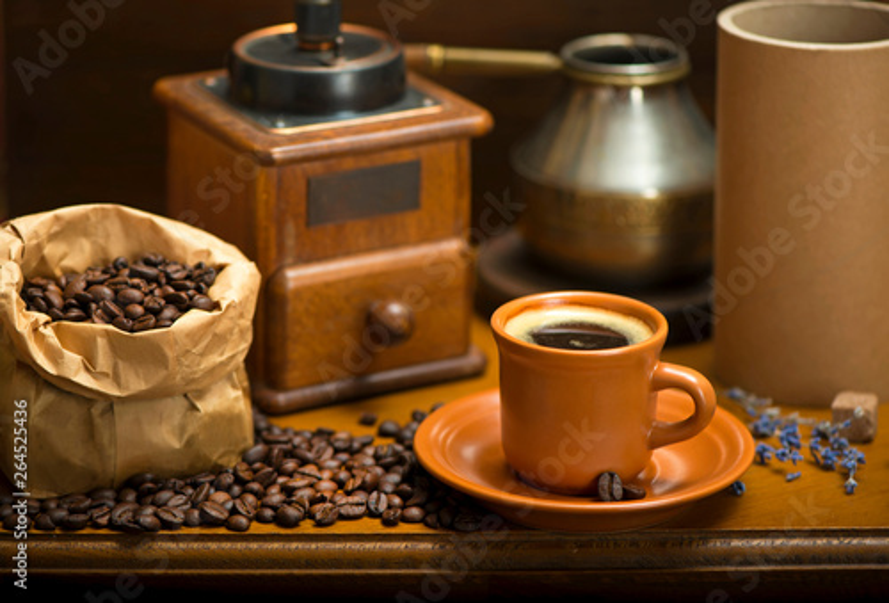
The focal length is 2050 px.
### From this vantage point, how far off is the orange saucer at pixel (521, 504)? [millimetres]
The orange saucer at pixel (521, 504) sits about 744 millimetres away.

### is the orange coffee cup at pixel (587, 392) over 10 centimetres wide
No.

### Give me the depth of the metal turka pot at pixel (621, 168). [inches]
The metal turka pot at pixel (621, 168) sits about 35.7 inches away.

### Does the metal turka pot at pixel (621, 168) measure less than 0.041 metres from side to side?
No.

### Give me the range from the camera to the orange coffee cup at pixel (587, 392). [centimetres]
It's about 74.9 centimetres away.

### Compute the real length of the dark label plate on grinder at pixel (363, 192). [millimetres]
Looks like 47 millimetres.

